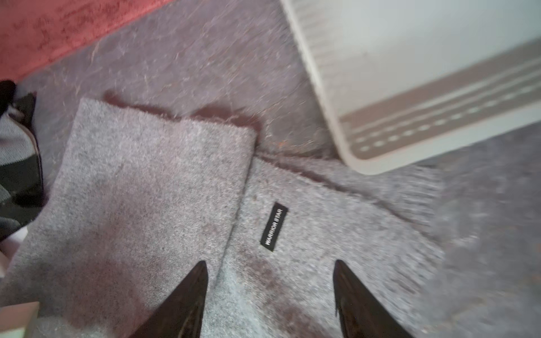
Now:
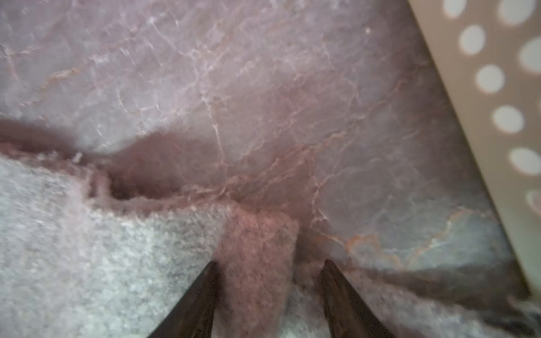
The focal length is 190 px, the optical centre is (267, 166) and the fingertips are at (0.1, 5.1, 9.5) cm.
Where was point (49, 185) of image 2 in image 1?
[165, 125]
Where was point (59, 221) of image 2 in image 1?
[171, 136]
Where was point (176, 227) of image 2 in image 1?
[208, 128]
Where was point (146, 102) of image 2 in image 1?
[203, 95]
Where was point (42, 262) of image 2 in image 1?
[164, 149]
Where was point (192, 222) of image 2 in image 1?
[214, 128]
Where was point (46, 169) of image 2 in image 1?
[164, 119]
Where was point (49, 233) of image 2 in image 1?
[167, 140]
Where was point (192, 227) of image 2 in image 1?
[214, 130]
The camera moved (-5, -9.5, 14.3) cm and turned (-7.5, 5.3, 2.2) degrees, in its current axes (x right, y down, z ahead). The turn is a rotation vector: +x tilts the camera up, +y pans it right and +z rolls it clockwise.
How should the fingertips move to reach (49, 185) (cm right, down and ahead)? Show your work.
Same point in image 1: (165, 125)
Lens distortion: small
Without the rotation = (165, 125) rotated by (7.5, -5.3, -2.2) degrees = (134, 100)
Shift in x = 134 - 49 = 85 px
Pixels from centre = 134 - 267 = -133 px
Depth = (focal length * move right - pixels from centre * move ahead) / shift = (190 * (-5) - (-133) * 14.3) / 85 = (-950 - (-1901.9)) / 85 = 951.9 / 85 = 11.2 cm
Right of the camera = (x - centre x) * depth / focal length = (49 - 267) * 11.2 / 190 = -12.9 cm
Down from the camera = (y - centre y) * depth / focal length = (185 - 166) * 11.2 / 190 = 1.1 cm
Offset = (right, down, depth) - fingertips = (-12.9, 1.1, 11.2) - (0.1, 5.1, 9.5) = (-13.0, -4.0, 1.7) cm
Between the fingers? no
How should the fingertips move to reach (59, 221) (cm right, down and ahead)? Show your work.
Same point in image 1: (171, 136)
Lens distortion: small, but non-square pixels can throw off triangulation
Depth: about 11.3 cm
Right of the camera: about -12.4 cm
Down from the camera: about 3.1 cm
Offset = (right, down, depth) - fingertips = (-12.4, 3.1, 11.3) - (0.1, 5.1, 9.5) = (-12.5, -2.0, 1.8) cm
Between the fingers? no
